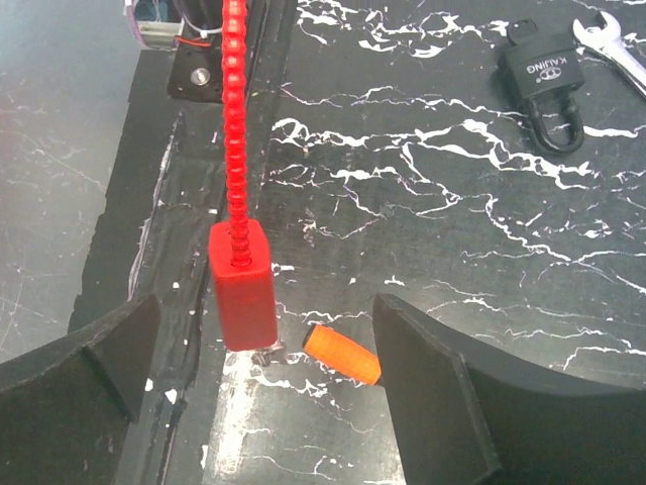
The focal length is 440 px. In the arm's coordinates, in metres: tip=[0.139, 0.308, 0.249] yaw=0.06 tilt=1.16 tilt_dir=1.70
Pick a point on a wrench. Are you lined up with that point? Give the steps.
Wrench: at (602, 39)
Going straight down, the gripper lands at: (265, 303)
Gap right in the picture ≈ 0.274 m
Gap up in the picture ≈ 0.259 m
Picture right, in the arm's axes = (cos(yaw), sin(yaw)) = (cos(0.06), sin(0.06)) = (0.998, 0.060)
Picture up, in the arm's axes = (-sin(yaw), cos(yaw)) = (-0.060, 0.998)
Move = gap right × picture right + gap up × picture up = 0.274 × (0.998, 0.060) + 0.259 × (-0.060, 0.998) = (0.258, 0.275) m
New position = tip + move = (0.139, 0.308) + (0.258, 0.275) = (0.397, 0.583) m
Length of the move = √(0.258² + 0.275²) = 0.377 m
Lined up (within 0.02 m)? 0.377 ≥ 0.02, so no
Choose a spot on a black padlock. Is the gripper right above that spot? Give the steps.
Black padlock: at (539, 63)
Going straight down, the gripper lands at: (265, 303)
Gap right in the picture ≈ 0.208 m
Gap up in the picture ≈ 0.227 m
Picture right, in the arm's axes = (cos(yaw), sin(yaw)) = (cos(0.06), sin(0.06)) = (0.998, 0.060)
Picture up, in the arm's axes = (-sin(yaw), cos(yaw)) = (-0.060, 0.998)
Move = gap right × picture right + gap up × picture up = 0.208 × (0.998, 0.060) + 0.227 × (-0.060, 0.998) = (0.194, 0.239) m
New position = tip + move = (0.139, 0.308) + (0.194, 0.239) = (0.333, 0.547) m
Length of the move = √(0.194² + 0.239²) = 0.308 m
Lined up (within 0.02 m)? 0.308 ≥ 0.02, so no
